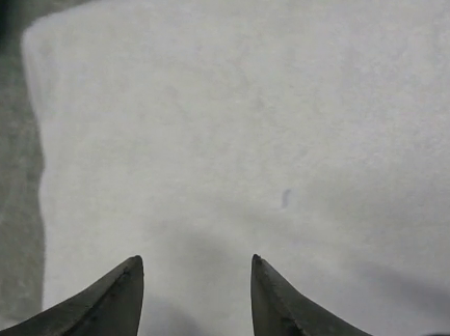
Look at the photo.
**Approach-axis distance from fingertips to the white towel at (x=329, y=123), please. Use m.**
It's 0.078m.

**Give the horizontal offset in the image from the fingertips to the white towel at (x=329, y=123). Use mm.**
Looks like 62mm to the right.

